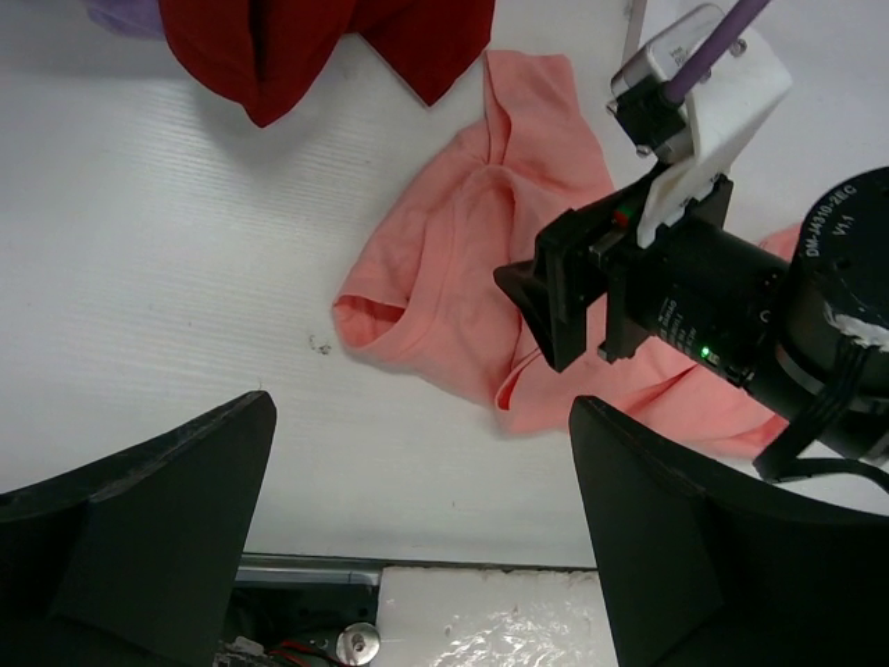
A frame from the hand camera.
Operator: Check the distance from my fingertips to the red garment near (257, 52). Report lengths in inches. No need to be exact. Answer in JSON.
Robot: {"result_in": 8}
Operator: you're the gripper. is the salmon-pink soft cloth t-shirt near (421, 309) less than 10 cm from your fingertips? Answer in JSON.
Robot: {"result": false}
